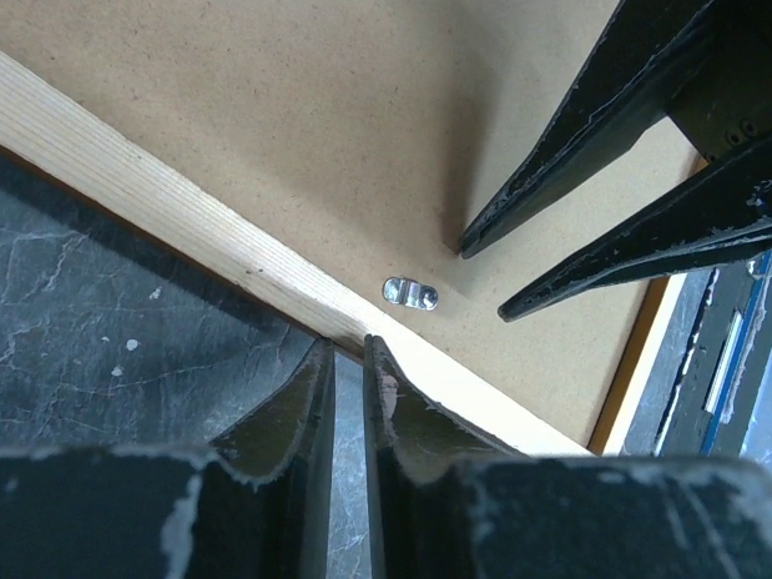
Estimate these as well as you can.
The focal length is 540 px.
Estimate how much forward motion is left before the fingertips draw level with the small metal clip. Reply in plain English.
0.9 inches from the fingertips.

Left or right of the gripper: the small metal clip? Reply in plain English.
That's right.

